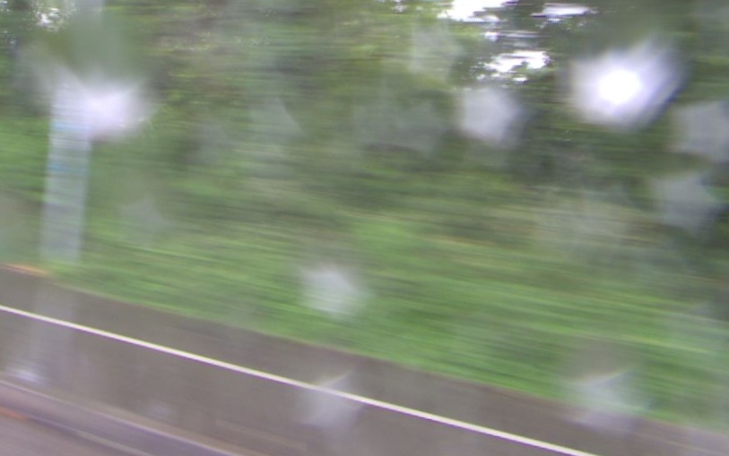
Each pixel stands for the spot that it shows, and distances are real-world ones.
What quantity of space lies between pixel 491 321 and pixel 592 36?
9.09 meters

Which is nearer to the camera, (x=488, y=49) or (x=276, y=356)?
(x=276, y=356)

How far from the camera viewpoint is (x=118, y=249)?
950 cm

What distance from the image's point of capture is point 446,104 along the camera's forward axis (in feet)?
45.6

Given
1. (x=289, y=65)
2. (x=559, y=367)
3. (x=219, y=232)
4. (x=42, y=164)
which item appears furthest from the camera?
(x=42, y=164)

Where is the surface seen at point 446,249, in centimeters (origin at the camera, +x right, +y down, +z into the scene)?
(82, 21, 941)

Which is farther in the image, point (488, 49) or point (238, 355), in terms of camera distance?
point (488, 49)

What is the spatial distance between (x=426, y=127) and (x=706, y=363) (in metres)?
6.48

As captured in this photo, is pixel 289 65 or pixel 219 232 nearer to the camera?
pixel 289 65

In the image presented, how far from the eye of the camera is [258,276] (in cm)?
884

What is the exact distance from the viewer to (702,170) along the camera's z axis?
32.5 ft

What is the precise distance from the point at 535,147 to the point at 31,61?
827 centimetres

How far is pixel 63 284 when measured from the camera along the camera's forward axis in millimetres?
9688

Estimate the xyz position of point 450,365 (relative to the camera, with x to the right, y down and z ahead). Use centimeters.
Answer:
(71, 113, 785)

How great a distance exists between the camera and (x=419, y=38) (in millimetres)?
21604

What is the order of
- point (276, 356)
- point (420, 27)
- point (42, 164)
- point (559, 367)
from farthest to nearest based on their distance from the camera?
point (420, 27) > point (42, 164) > point (276, 356) > point (559, 367)

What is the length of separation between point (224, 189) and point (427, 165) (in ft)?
11.3

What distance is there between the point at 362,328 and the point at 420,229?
1.12 metres

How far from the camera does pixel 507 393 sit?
7.73 meters

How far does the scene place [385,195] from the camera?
11408 millimetres

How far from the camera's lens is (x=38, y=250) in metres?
10.3

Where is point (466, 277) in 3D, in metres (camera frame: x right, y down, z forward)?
(0.95, 0.46, 8.77)

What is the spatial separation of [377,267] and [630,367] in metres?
2.31
